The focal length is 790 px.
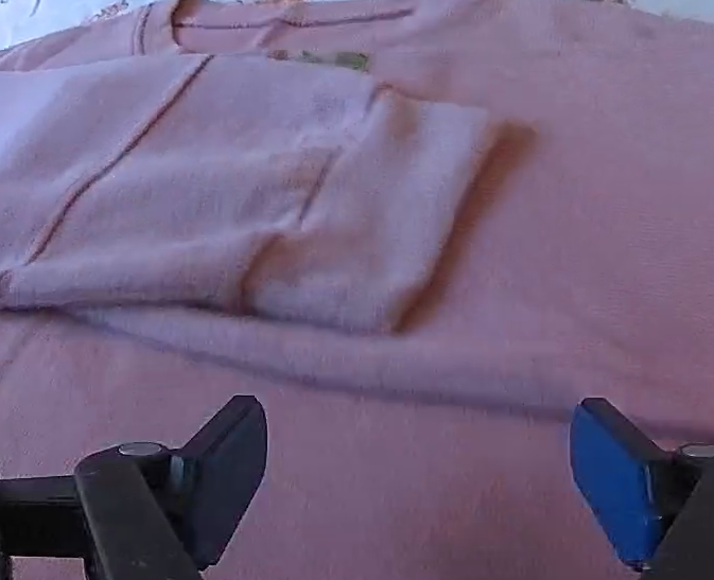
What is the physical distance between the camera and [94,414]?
211 millimetres

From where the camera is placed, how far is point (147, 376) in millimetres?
217

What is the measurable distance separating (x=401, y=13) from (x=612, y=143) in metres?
0.15

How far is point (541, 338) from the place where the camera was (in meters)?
0.19

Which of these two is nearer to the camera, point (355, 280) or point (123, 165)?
point (355, 280)

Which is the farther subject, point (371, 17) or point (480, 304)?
point (371, 17)

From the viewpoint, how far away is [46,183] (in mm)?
314

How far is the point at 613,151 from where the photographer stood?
239mm

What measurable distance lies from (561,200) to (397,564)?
121 mm

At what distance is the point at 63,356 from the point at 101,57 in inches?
9.38

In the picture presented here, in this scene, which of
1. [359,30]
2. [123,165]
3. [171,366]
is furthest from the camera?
[359,30]

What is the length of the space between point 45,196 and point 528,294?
0.20 metres

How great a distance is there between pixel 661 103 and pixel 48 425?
220 millimetres

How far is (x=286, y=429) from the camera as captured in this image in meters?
0.19

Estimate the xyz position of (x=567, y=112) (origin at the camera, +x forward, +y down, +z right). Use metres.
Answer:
(0.259, -0.060, 0.071)

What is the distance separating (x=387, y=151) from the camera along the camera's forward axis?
268 mm

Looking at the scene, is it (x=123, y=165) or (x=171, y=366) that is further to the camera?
(x=123, y=165)

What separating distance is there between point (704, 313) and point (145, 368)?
15.1cm

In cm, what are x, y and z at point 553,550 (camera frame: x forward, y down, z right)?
(15.1, 5.3, 3.9)

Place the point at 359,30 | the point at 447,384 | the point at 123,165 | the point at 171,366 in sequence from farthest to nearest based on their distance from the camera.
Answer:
the point at 359,30, the point at 123,165, the point at 171,366, the point at 447,384

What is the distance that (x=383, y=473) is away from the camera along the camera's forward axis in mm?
175

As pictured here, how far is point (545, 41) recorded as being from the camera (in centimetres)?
30.2

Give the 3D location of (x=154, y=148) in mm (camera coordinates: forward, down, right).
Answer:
(310, -56, -82)
